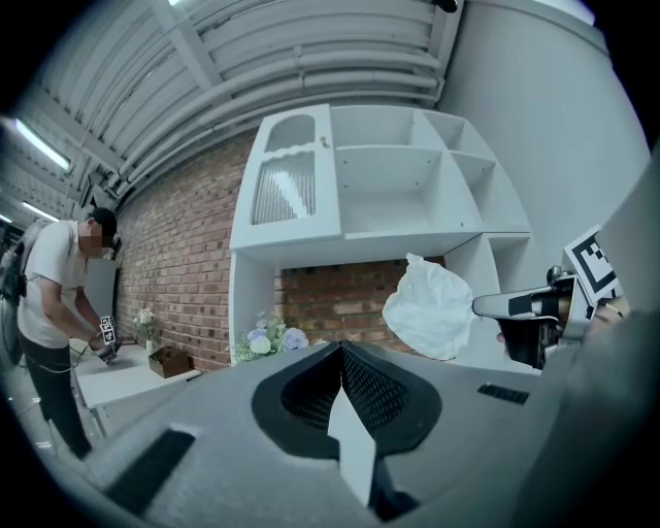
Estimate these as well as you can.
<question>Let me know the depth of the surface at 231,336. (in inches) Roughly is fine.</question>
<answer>13 inches</answer>
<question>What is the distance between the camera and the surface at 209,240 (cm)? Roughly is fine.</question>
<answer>74 centimetres</answer>
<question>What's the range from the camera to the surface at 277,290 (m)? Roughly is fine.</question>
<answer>0.65 metres</answer>
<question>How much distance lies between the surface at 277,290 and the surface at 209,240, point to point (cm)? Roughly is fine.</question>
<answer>53 centimetres</answer>
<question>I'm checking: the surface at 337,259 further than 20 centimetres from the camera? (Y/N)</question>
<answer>Y</answer>
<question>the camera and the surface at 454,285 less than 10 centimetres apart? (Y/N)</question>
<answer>N</answer>
